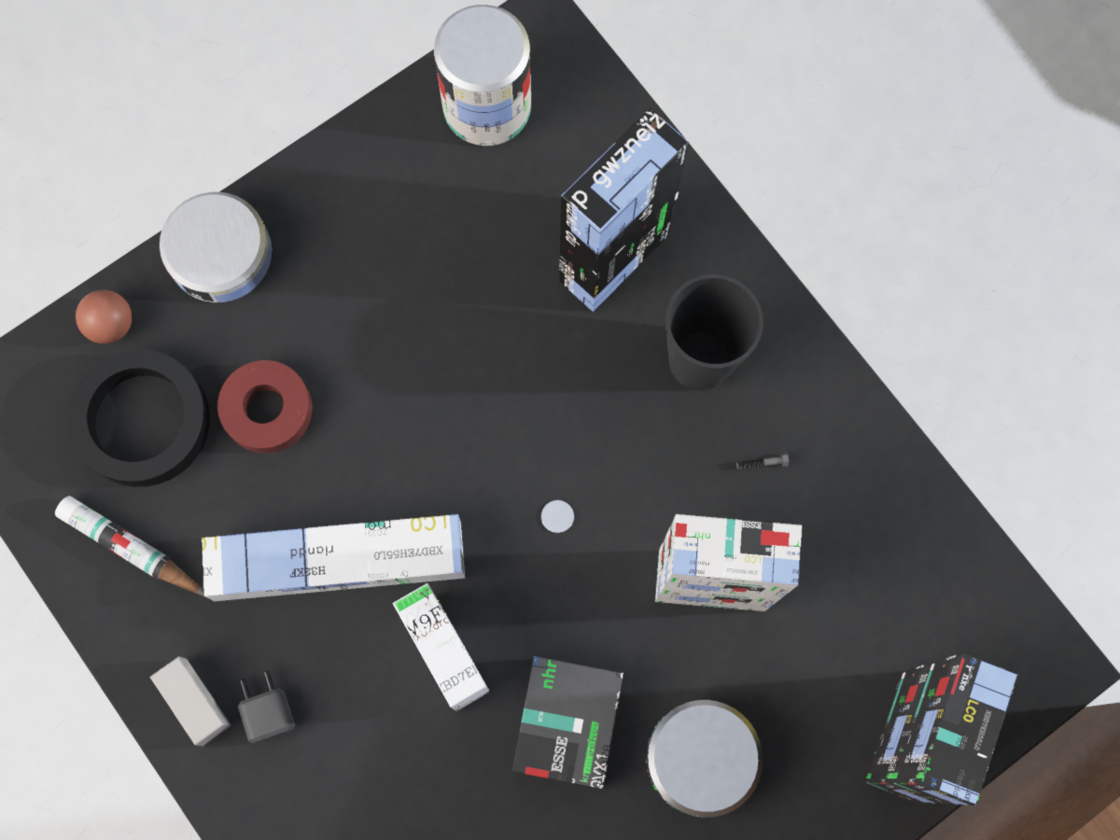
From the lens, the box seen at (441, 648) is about 1105 mm away.
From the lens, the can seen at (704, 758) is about 1125 mm away.
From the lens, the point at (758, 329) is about 1126 mm away.
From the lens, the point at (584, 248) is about 1119 mm away.
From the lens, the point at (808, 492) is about 1207 mm away.
